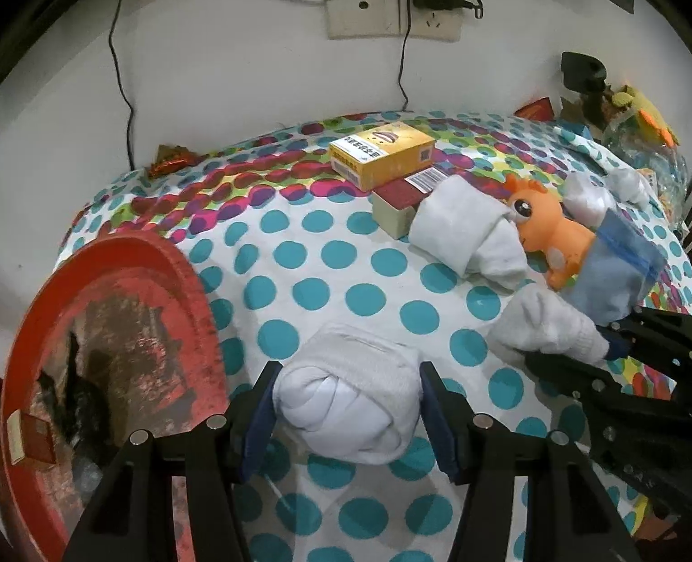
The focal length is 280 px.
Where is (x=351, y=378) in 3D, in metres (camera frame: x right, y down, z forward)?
(0.002, 0.032, 0.086)

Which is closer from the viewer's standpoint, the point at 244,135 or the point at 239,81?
the point at 239,81

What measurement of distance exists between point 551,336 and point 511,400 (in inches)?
1.87

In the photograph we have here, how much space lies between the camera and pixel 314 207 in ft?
0.732

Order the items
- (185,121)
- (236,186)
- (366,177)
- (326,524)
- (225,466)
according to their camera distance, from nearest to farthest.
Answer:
1. (225,466)
2. (326,524)
3. (366,177)
4. (236,186)
5. (185,121)

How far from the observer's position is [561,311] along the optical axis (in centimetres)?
10.4

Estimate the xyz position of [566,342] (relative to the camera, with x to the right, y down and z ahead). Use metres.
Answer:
(0.107, 0.028, 0.101)

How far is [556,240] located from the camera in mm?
147

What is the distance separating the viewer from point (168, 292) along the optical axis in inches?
7.30

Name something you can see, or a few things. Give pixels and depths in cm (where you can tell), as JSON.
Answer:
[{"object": "orange toy", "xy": [551, 233], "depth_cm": 14.8}, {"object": "red basin", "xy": [107, 342]}, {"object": "polka-dot cloth", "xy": [306, 256], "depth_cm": 19.4}, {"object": "yellow box", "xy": [381, 154], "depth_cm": 21.2}]

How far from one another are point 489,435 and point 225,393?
0.105m

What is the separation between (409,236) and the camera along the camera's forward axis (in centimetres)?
18.2

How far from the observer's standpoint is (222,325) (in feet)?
0.554

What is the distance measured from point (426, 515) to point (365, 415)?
8.2 centimetres

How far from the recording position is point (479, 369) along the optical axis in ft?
0.461

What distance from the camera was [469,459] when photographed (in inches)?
2.38

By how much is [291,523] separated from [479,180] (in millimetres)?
305

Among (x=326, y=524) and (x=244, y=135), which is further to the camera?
(x=244, y=135)
